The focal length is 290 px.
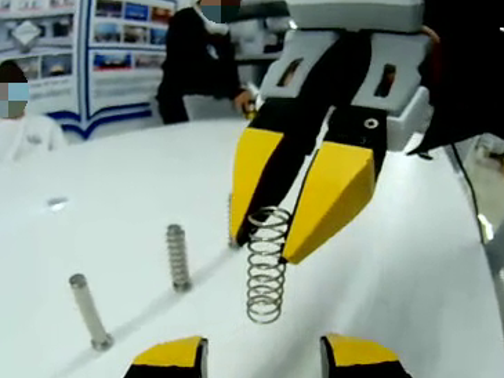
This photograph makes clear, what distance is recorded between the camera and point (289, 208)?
15.94 inches

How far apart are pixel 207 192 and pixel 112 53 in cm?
220.4

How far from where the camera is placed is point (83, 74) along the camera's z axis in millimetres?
1859

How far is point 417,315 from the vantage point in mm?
194

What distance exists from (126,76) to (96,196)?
2186 millimetres

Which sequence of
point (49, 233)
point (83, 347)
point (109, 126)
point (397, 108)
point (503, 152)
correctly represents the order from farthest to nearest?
point (503, 152) → point (109, 126) → point (49, 233) → point (83, 347) → point (397, 108)

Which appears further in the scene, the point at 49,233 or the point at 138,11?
the point at 138,11

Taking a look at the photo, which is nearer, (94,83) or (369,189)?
(369,189)

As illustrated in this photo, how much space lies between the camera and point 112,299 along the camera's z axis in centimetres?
21.2

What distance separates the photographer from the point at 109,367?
14.7 centimetres

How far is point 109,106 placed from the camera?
2155 mm

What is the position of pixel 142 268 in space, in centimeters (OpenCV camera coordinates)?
(-10.5, 7.5, 25.9)

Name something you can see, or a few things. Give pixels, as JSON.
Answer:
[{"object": "spring", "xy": [265, 265]}]

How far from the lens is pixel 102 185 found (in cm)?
48.5

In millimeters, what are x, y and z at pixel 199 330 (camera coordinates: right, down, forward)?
(-38, 101, 189)

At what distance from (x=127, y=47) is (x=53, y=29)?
0.72 metres

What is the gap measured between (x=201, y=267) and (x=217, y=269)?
15 millimetres

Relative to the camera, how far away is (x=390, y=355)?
77 mm
